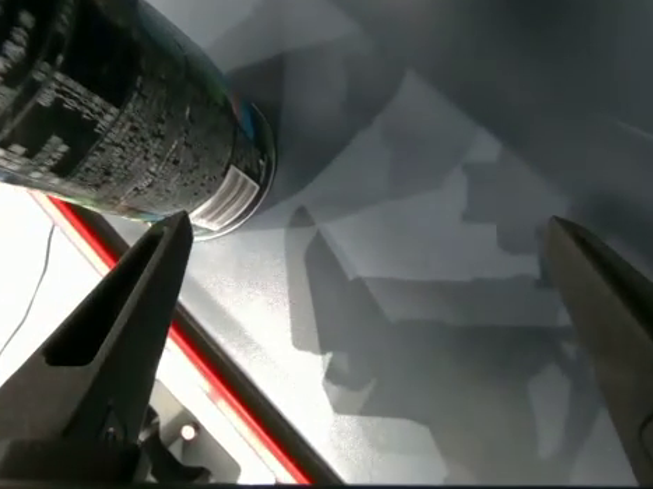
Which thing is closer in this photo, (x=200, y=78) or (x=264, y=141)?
(x=200, y=78)

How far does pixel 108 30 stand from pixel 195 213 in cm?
8.0

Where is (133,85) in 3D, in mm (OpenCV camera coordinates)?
(-45, -37, 107)

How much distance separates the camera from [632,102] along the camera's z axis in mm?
196

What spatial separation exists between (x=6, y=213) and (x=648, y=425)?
0.861 ft

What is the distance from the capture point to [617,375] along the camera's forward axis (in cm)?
9.0

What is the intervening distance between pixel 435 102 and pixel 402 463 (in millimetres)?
157

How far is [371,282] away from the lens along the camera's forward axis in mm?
198

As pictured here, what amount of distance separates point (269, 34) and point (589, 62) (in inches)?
5.92

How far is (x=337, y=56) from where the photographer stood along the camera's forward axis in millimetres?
219

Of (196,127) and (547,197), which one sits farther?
(547,197)

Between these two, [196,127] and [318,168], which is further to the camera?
[318,168]

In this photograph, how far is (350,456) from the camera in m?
0.188

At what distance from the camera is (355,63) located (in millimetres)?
217

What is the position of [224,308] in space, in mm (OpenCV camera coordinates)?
(-46, 29, 207)

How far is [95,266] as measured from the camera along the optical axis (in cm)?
21.1

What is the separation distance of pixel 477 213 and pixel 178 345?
0.144 m

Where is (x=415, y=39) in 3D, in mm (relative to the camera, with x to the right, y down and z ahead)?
(42, -97, 215)

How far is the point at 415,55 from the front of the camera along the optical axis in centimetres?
21.4

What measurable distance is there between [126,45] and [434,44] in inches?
6.09

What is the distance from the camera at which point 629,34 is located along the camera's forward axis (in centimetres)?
20.1
